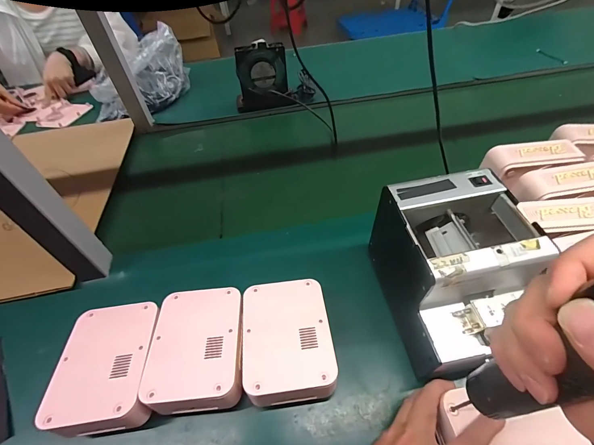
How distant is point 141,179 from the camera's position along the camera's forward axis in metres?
0.661

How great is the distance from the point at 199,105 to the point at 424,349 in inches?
31.50

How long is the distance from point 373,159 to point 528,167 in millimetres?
278

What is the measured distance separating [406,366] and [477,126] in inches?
20.55

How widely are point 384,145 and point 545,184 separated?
0.988 ft

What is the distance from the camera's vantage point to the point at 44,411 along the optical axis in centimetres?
29.8

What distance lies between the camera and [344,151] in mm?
646

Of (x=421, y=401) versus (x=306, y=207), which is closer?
(x=421, y=401)

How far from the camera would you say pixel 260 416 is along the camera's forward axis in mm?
330

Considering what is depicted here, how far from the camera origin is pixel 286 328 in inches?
13.35

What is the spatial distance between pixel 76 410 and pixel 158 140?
0.615m

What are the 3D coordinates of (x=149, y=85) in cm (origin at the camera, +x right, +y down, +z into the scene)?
(-39.6, -36.9, 80.0)

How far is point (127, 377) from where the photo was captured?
0.314m

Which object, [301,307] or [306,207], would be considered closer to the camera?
[301,307]

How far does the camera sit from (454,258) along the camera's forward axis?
275 millimetres

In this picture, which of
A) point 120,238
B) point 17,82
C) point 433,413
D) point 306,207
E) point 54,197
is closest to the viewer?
point 433,413

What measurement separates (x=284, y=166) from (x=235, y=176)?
0.351 ft

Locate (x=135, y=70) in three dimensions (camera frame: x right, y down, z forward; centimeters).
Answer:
(-44.5, -41.9, 82.0)

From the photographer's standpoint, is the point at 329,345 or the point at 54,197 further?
the point at 54,197

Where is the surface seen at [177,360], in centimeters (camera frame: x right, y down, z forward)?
(-12.9, 15.0, 32.2)

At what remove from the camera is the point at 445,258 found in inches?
10.85

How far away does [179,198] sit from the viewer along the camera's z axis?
2.358 ft

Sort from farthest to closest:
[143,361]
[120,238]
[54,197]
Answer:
[120,238], [54,197], [143,361]
